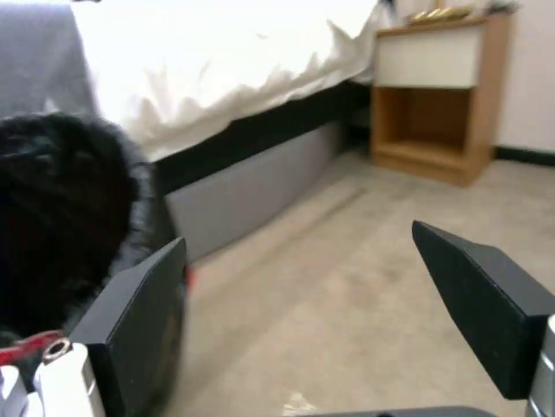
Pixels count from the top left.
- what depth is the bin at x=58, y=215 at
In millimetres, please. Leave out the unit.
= 370
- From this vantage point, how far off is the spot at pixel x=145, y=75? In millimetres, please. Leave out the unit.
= 635
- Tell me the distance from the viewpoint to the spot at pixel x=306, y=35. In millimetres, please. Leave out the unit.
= 941
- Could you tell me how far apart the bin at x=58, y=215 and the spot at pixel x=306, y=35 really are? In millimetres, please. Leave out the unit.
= 810
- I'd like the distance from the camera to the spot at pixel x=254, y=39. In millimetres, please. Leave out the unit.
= 819
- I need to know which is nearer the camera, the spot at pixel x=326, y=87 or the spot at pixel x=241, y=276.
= spot at pixel x=241, y=276
